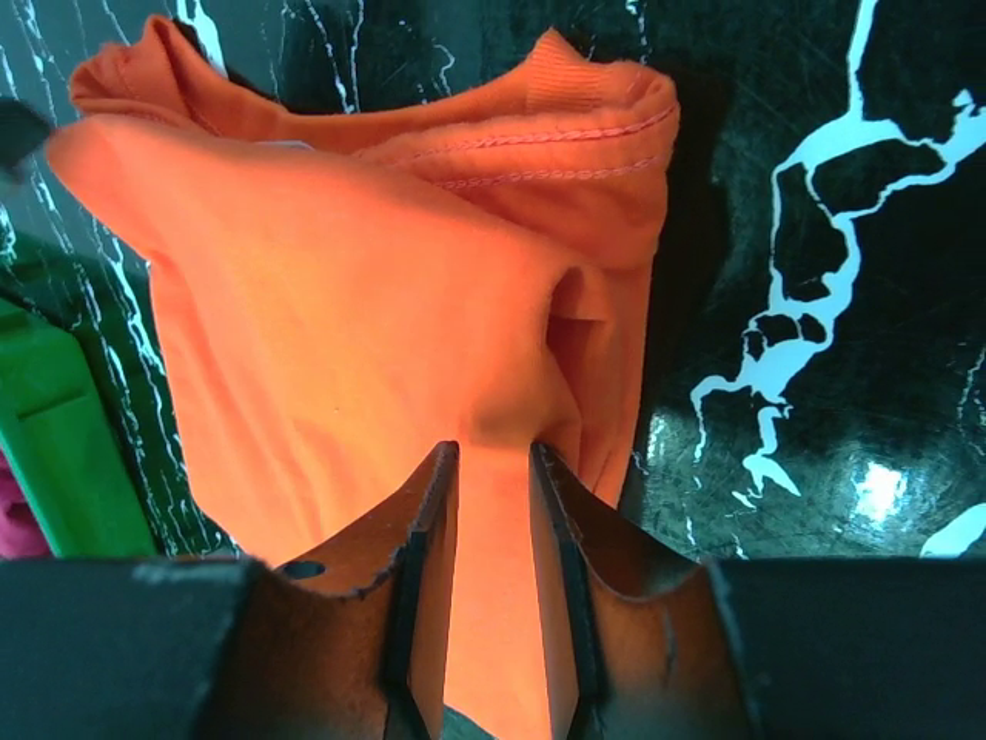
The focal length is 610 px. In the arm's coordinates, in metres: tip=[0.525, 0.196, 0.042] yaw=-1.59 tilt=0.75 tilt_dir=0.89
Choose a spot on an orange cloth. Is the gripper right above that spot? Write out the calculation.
Orange cloth: at (375, 293)
Where the gripper would land: (492, 455)
Gap right in the picture ≈ -0.031 m
Gap up in the picture ≈ 0.037 m
Picture right, in the arm's axes = (cos(yaw), sin(yaw)) = (cos(-1.59), sin(-1.59)) = (-0.019, -1.000)
Picture up, in the arm's axes = (-sin(yaw), cos(yaw)) = (1.000, -0.019)
Move = gap right · picture right + gap up · picture up = -0.031 · (-0.019, -1.000) + 0.037 · (1.000, -0.019) = (0.038, 0.030) m
Target = tip + move = (0.525, 0.196) + (0.038, 0.030) = (0.563, 0.226) m
Distance to move = √(0.038² + 0.030²) = 0.048 m
Lined up (within 0.02 m)? 0.048 ≥ 0.02, so no
